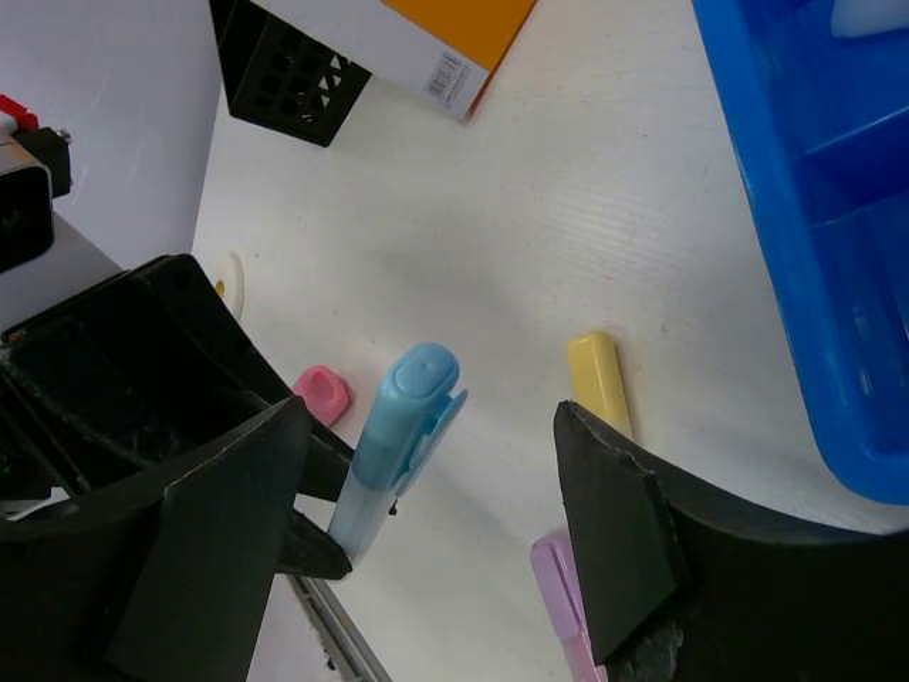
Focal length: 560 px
end effector to the yellow marker near (598, 390) axial	6.2 cm
the yellow marker near (598, 390) L-R distance from jaws	7.0 cm to the right
closest to claw, the blue-capped highlighter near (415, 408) or the purple marker near (550, 553)	the blue-capped highlighter
the blue tray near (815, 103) lateral side relative to the gripper	right
distance camera to the blue tray	19.4 cm
